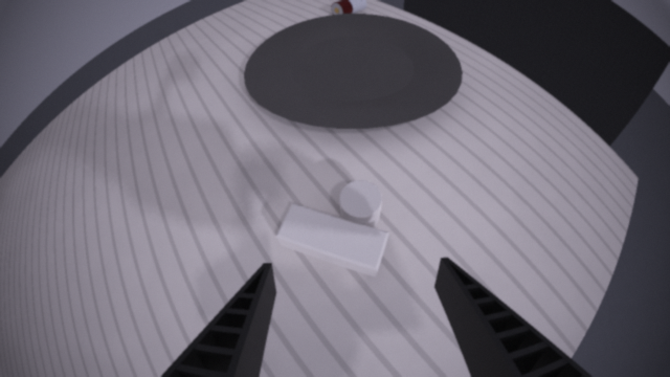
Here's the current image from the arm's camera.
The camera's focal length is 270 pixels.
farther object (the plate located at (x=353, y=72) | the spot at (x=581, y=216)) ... The plate located at (x=353, y=72)
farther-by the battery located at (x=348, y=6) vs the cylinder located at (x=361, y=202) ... 17.1 cm
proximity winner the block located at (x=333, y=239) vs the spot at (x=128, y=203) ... The block located at (x=333, y=239)
